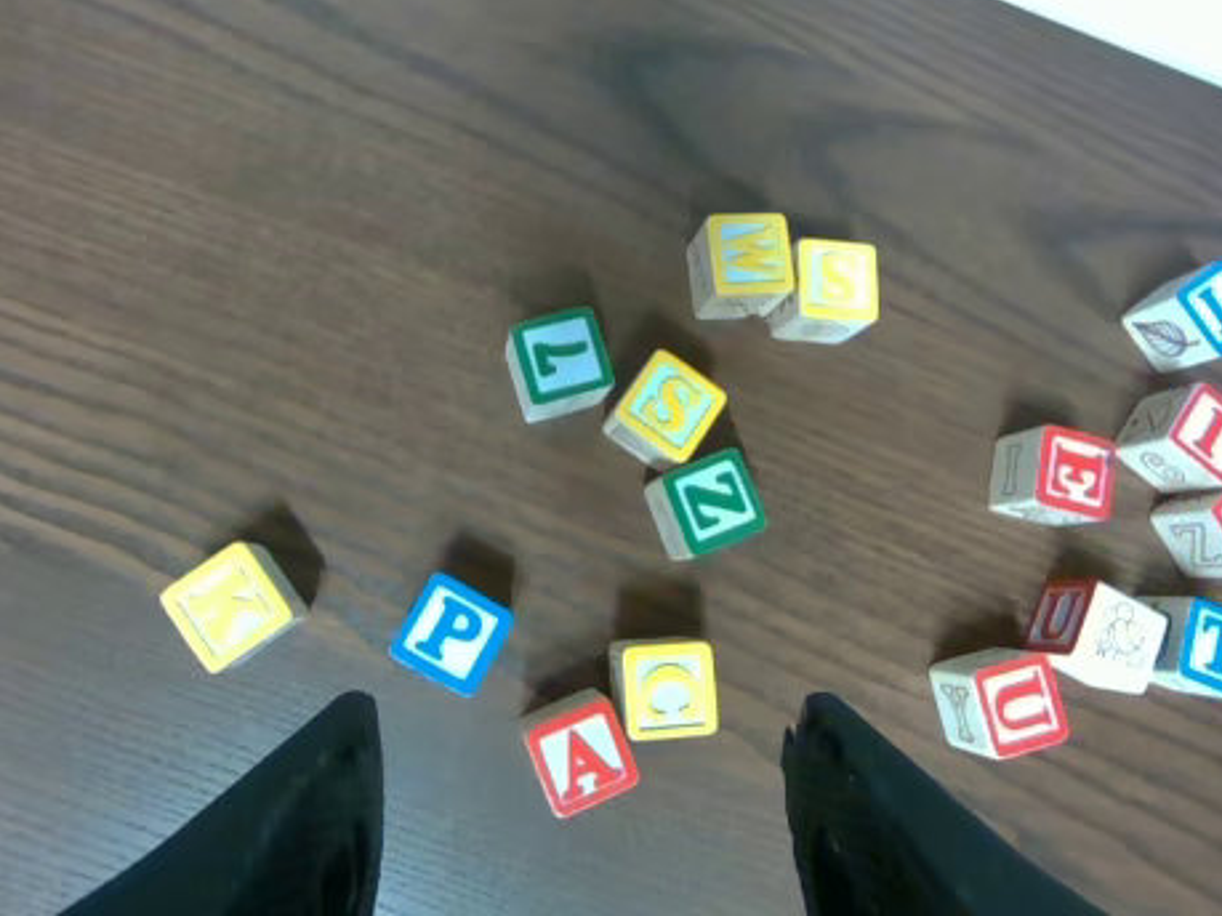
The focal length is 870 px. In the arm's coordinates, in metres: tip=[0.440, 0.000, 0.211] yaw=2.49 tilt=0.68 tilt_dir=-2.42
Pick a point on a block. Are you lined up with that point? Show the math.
Block: pixel (1196, 318)
Going straight down, the gripper lands at: (484, 659)
Offset right in the picture ~ 0.272 m
Offset up in the picture ~ 0.128 m
Picture right, in the arm's axes = (cos(yaw), sin(yaw)) = (cos(2.49), sin(2.49)) = (-0.795, 0.606)
Picture up, in the arm's axes = (-sin(yaw), cos(yaw)) = (-0.606, -0.795)
Move = offset right * picture right + offset up * picture up = 0.272 * (-0.795, 0.606) + 0.128 * (-0.606, -0.795) = (-0.294, 0.063) m
Target = tip + move = (0.440, 0.000) + (-0.294, 0.063) = (0.146, 0.063) m
Distance to move = sqrt((-0.294)**2 + 0.063**2) = 0.301 m
Lined up (within 0.02 m)? 0.301 >= 0.02, so no
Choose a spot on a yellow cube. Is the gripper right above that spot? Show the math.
Yellow cube: pixel (664, 414)
Going straight down, the gripper lands at: (484, 659)
Offset right in the picture ~ 0.060 m
Offset up in the picture ~ 0.082 m
Picture right, in the arm's axes = (cos(yaw), sin(yaw)) = (cos(2.49), sin(2.49)) = (-0.795, 0.606)
Picture up, in the arm's axes = (-sin(yaw), cos(yaw)) = (-0.606, -0.795)
Move = offset right * picture right + offset up * picture up = 0.060 * (-0.795, 0.606) + 0.082 * (-0.606, -0.795) = (-0.097, -0.029) m
Target = tip + move = (0.440, 0.000) + (-0.097, -0.029) = (0.343, -0.029) m
Distance to move = sqrt((-0.097)**2 + (-0.029)**2) = 0.101 m
Lined up (within 0.02 m)? 0.101 >= 0.02, so no
